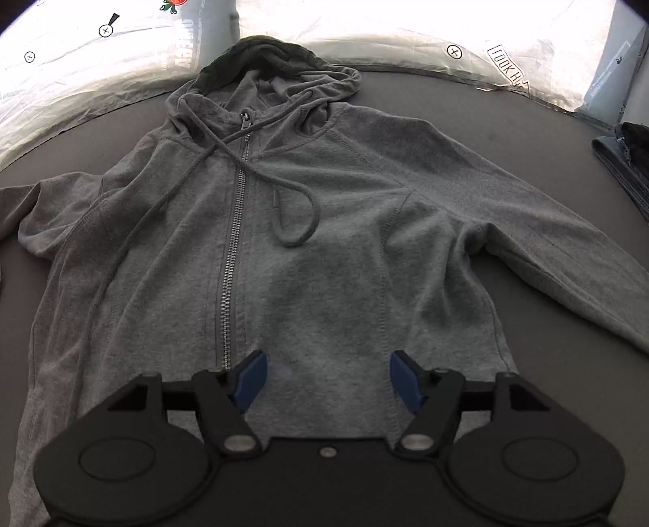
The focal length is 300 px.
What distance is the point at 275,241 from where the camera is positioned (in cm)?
19.6

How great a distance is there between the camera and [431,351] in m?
0.161

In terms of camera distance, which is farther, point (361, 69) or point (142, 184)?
point (361, 69)

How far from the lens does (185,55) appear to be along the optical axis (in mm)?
341

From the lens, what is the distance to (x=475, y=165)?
25.9 cm

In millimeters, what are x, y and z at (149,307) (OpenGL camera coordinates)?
(-116, -16, -168)

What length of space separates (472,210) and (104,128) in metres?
0.506

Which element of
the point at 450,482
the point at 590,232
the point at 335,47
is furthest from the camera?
the point at 335,47

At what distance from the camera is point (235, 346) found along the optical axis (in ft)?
0.521

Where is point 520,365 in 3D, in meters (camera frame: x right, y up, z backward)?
(0.121, -0.053, -0.162)

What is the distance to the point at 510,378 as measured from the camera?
0.259 feet

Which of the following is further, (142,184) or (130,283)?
(142,184)

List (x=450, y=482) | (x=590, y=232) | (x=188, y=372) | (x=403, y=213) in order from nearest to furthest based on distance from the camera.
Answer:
(x=450, y=482), (x=188, y=372), (x=403, y=213), (x=590, y=232)

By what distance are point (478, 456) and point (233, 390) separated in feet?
0.224

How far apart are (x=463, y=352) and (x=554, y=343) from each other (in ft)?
0.268

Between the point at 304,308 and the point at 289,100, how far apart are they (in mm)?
235

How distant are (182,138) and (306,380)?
0.839 feet

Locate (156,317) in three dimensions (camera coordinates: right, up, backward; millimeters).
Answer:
(-109, -22, -165)

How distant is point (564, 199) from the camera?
0.255m

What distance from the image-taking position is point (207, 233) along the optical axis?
0.662 feet

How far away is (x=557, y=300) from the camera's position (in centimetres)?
18.5

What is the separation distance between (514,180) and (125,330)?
0.355 m

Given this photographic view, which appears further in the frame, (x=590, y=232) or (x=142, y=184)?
(x=590, y=232)
